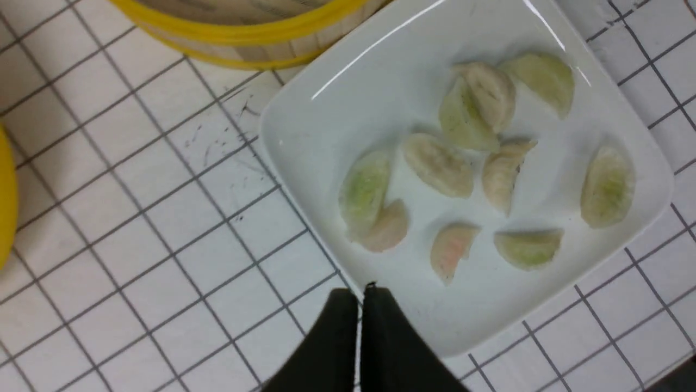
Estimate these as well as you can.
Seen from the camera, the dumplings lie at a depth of 13.6 inches.
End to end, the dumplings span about 2.3 inches.
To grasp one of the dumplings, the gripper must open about 1.2 inches.
